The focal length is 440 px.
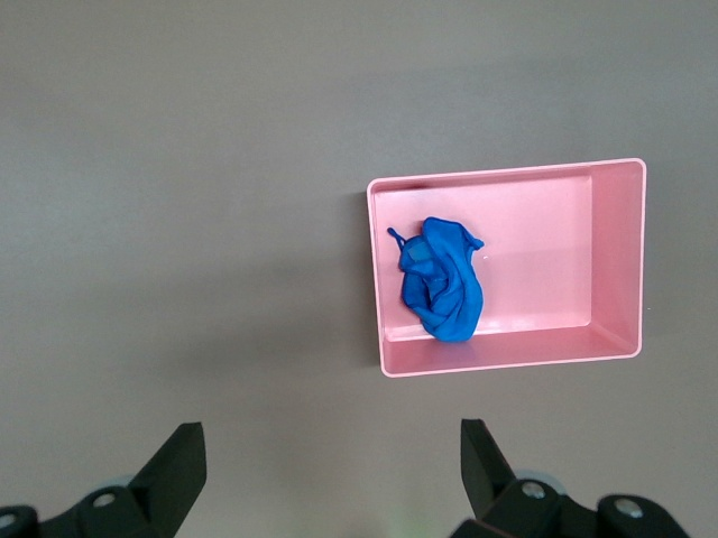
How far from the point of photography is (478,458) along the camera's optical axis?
0.124m

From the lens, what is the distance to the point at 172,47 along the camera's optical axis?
0.567 metres

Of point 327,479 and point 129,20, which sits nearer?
point 129,20

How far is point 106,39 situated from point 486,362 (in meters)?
0.650

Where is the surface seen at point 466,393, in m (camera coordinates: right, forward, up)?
(0.156, 0.648, -0.184)

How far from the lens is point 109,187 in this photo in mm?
598

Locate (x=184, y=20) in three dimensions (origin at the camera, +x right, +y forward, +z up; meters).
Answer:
(-0.231, 0.561, 0.327)

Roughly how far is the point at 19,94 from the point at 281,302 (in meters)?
0.447

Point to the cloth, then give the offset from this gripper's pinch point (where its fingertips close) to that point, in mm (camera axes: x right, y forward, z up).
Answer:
(443, 280), offset (121, 419, 46)

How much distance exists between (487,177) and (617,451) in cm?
47.1

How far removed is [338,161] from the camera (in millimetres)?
592

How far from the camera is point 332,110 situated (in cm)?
58.0

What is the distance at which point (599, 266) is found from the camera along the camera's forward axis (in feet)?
1.951

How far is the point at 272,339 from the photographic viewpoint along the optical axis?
24.97 inches

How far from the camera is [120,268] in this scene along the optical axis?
61.8cm

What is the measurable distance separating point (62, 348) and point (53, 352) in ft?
0.053

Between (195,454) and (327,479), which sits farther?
(327,479)

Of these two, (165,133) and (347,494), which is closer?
(165,133)
